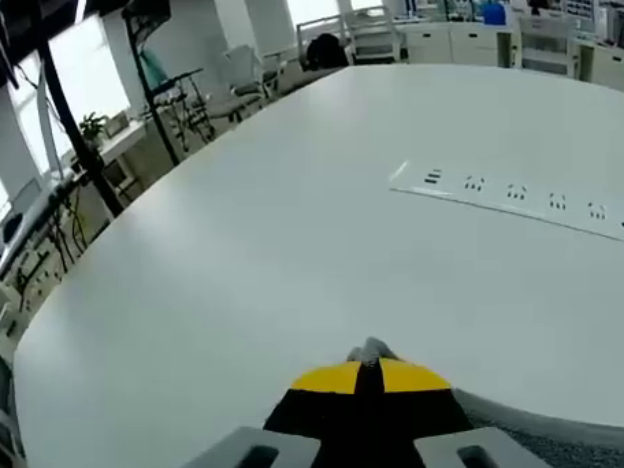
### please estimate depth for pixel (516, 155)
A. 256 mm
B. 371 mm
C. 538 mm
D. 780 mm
A. 256 mm

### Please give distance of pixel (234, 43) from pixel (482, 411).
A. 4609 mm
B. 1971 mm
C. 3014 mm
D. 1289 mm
A. 4609 mm

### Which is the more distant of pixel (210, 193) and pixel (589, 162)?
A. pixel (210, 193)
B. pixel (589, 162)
A. pixel (210, 193)

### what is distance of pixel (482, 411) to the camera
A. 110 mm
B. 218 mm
A. 110 mm

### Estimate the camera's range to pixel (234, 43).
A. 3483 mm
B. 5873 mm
A. 3483 mm

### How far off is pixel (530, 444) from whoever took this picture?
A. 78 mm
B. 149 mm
A. 78 mm

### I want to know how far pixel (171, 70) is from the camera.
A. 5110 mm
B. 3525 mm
B. 3525 mm

